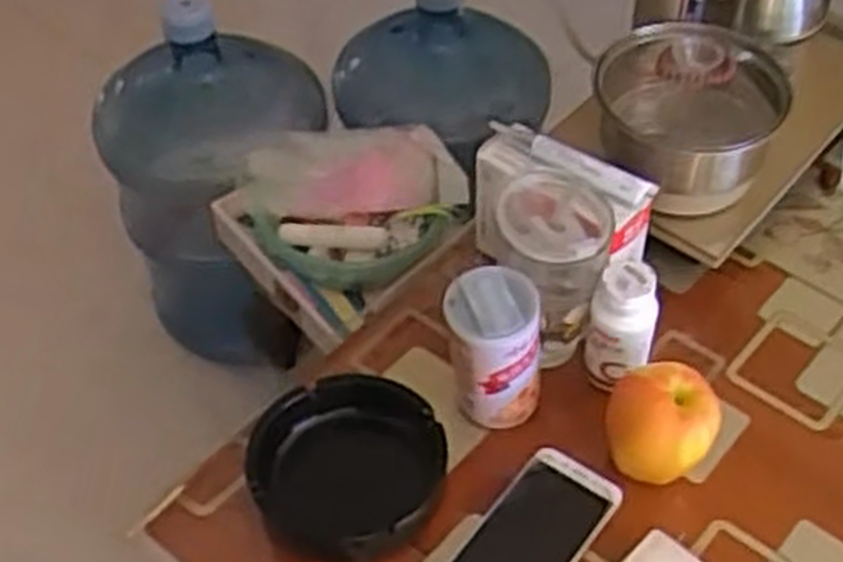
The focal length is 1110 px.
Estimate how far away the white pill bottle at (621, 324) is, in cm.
83.1
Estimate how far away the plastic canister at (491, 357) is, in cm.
80.7
